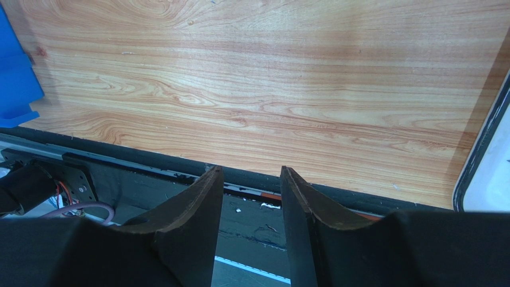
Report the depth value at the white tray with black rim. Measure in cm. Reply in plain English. Measured from the camera, the white tray with black rim is 18.8 centimetres away.
